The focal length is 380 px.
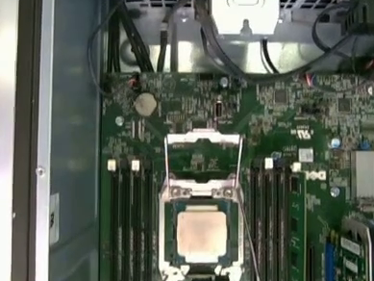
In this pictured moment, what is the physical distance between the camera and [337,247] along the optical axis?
0.320 metres

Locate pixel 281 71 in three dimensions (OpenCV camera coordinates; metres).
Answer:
(0.090, -0.065, 0.362)

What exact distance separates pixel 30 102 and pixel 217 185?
0.185m

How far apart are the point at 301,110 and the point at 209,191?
0.111 metres

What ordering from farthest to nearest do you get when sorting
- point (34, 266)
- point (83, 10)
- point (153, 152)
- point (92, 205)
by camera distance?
point (153, 152) > point (92, 205) > point (83, 10) > point (34, 266)

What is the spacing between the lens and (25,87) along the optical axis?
0.196 meters

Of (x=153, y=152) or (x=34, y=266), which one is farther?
(x=153, y=152)

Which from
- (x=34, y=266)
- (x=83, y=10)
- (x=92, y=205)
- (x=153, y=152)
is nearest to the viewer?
(x=34, y=266)

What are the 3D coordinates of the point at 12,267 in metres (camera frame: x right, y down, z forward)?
(-0.088, 0.064, 0.192)

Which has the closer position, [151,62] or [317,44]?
[317,44]

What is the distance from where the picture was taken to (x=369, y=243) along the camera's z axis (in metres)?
0.273

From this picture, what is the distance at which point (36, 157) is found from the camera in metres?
0.194

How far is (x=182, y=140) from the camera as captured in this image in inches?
11.87

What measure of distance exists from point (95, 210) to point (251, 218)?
5.39 inches

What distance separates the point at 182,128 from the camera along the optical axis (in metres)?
0.346

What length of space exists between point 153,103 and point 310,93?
0.472 feet

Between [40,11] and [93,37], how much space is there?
116mm

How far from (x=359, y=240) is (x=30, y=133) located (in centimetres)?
24.6

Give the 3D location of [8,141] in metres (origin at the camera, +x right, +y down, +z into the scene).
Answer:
(-0.169, 0.001, 0.364)

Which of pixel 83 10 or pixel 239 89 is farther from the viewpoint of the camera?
pixel 239 89

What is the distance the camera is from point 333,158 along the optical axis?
0.344 metres

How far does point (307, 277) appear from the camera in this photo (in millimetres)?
335

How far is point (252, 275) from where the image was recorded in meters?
0.338
